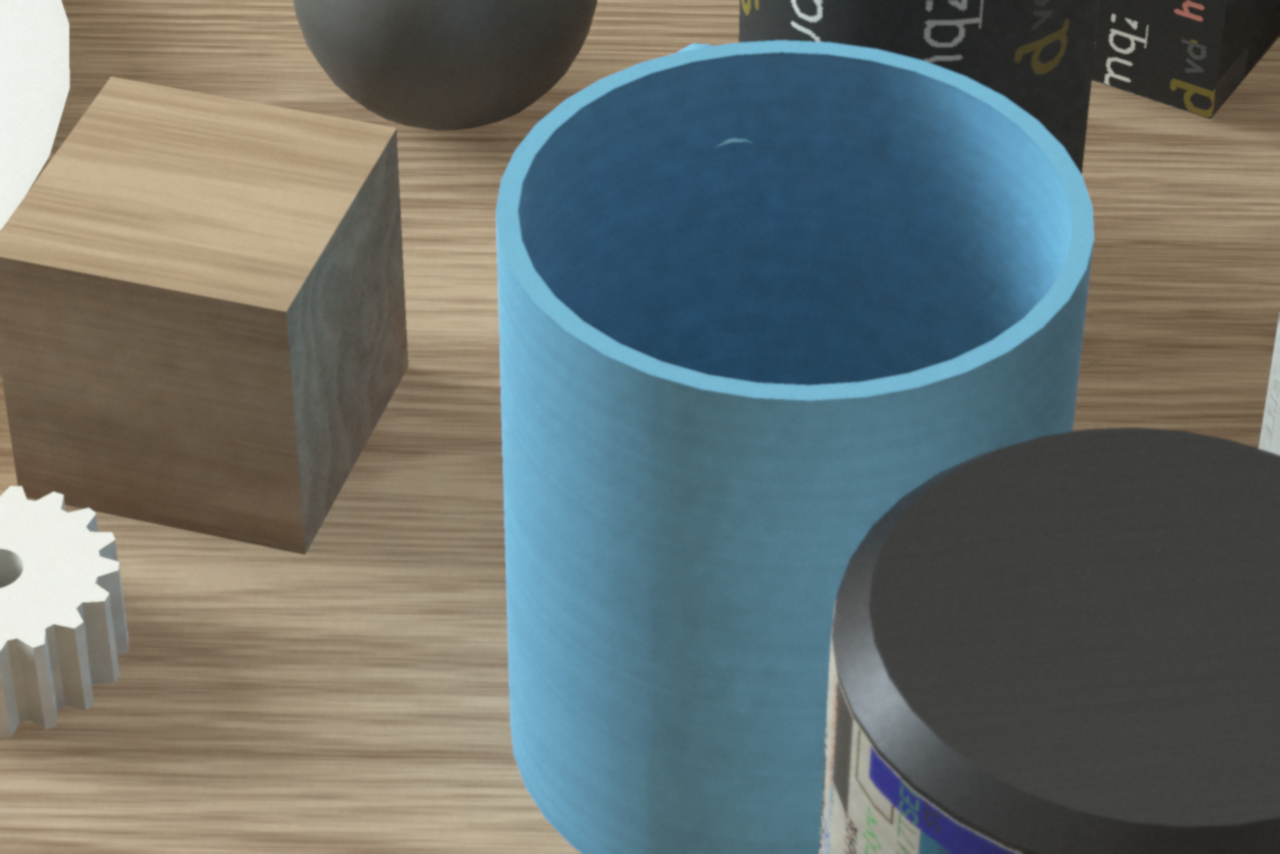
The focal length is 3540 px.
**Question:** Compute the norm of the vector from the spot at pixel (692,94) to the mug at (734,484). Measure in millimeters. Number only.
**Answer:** 75

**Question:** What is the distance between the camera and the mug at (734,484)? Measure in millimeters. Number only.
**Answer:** 461

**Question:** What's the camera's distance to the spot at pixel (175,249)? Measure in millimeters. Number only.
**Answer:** 552

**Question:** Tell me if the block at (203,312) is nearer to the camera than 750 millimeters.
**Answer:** yes

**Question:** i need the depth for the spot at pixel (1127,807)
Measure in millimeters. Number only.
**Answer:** 380

